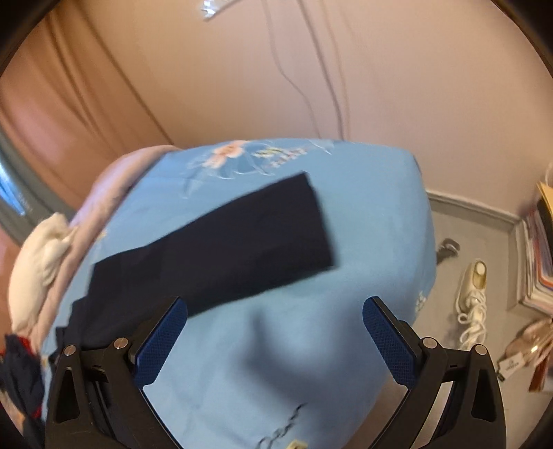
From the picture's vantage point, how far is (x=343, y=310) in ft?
0.49

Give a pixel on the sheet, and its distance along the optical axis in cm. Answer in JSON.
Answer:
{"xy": [373, 214], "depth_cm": 18.8}

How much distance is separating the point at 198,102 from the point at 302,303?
108.0 cm

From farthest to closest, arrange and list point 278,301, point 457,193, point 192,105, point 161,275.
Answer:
point 192,105
point 457,193
point 161,275
point 278,301

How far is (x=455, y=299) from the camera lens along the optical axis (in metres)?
0.45

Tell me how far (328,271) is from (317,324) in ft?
0.15

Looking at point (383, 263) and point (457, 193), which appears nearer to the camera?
point (383, 263)

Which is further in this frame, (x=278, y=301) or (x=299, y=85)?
(x=299, y=85)

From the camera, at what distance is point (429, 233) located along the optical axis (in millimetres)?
183

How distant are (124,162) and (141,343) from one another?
860 mm

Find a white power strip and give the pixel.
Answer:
(475, 280)

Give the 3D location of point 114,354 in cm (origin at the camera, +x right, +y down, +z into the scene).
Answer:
(-6.3, 4.5, 5.6)

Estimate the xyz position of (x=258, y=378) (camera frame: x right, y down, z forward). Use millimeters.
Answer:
(-14, 110, 140)

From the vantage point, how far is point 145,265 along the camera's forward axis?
0.844ft

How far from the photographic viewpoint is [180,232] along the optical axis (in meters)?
0.27

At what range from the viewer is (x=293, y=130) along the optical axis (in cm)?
75.1

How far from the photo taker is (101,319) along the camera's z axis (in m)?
0.22

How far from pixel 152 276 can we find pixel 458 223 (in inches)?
33.93

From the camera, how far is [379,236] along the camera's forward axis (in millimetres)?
175
